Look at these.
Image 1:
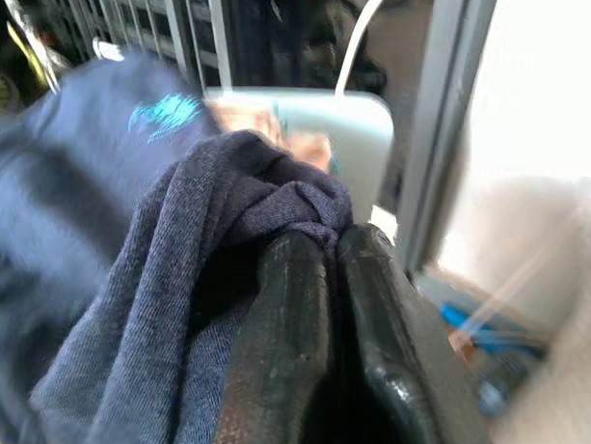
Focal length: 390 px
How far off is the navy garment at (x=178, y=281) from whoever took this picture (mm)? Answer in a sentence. The estimated depth of the navy garment at (x=178, y=281) from the camera is 78 mm.
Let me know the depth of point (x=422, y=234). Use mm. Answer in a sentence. Point (x=422, y=234) appears at a camera distance of 920 mm.
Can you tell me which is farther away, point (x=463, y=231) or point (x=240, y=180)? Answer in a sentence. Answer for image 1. As for point (x=463, y=231) and point (x=240, y=180), the farther away is point (x=463, y=231).
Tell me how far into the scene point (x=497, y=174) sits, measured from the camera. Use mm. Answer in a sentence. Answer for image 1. From where the picture was taken, point (x=497, y=174) is about 781 mm away.
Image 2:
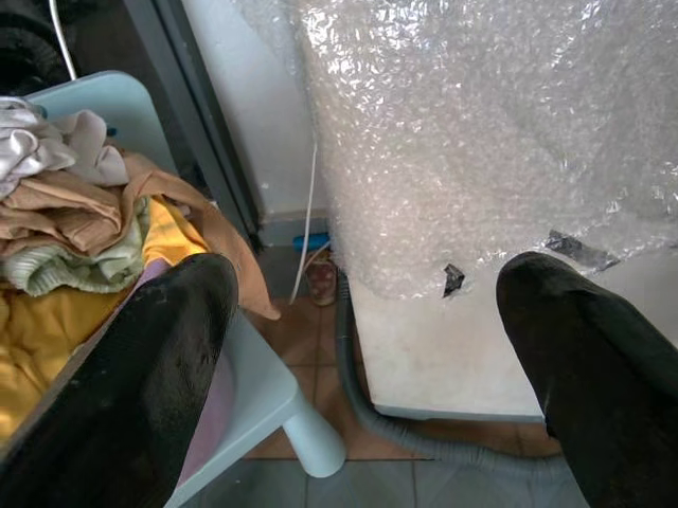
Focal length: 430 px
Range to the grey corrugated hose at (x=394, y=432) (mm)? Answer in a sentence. The grey corrugated hose at (x=394, y=432) has a depth from the camera of 840 mm.
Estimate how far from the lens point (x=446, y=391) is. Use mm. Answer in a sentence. From the viewpoint of this photo, point (x=446, y=391) is 733 mm away.
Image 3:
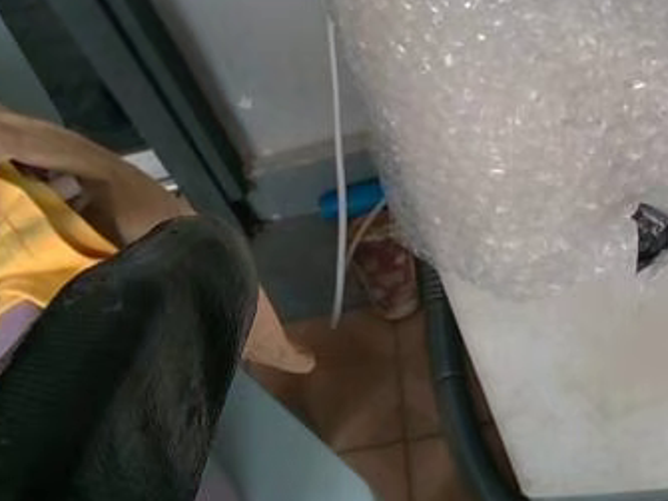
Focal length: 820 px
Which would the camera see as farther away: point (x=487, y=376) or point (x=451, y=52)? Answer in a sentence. Comparing point (x=487, y=376) with point (x=451, y=52), the object at greater depth is point (x=487, y=376).
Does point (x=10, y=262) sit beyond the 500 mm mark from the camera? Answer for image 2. no
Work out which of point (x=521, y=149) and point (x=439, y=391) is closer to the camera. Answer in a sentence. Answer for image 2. In the comparison between point (x=521, y=149) and point (x=439, y=391), the closer to the camera is point (x=521, y=149).
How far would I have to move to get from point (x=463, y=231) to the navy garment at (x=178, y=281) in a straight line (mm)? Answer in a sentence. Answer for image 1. The straight-line distance between point (x=463, y=231) and the navy garment at (x=178, y=281) is 915 mm.
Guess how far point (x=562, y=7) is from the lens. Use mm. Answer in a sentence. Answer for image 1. Relative to the camera, point (x=562, y=7) sits at a depth of 584 mm.
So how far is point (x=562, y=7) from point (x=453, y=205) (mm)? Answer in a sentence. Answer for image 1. The estimated distance from point (x=453, y=205) to point (x=562, y=7) is 412 mm.
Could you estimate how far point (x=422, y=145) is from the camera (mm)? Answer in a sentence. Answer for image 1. Point (x=422, y=145) lies at roughly 813 mm from the camera.
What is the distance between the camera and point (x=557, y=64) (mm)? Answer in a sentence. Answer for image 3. The camera is separated from point (x=557, y=64) by 291 mm.
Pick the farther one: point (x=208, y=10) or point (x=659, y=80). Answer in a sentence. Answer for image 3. Between point (x=208, y=10) and point (x=659, y=80), the one lying at greater depth is point (x=208, y=10).
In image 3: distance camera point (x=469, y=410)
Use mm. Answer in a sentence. The z-distance from the camera to point (x=469, y=410) is 902 mm.
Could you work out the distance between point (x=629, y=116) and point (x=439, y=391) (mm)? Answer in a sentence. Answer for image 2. The direct distance between point (x=629, y=116) and point (x=439, y=391) works out to 557 mm.
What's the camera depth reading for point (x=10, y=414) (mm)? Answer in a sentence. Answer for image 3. The image puts point (x=10, y=414) at a depth of 66 mm.
